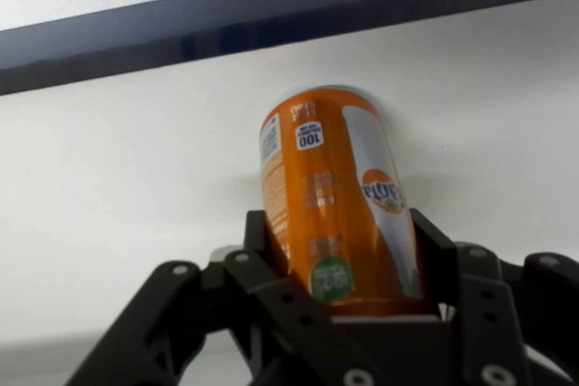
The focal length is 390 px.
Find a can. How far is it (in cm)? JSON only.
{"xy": [341, 231], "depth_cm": 12.7}
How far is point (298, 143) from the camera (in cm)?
15.2
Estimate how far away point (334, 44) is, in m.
0.159
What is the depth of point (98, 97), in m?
0.171
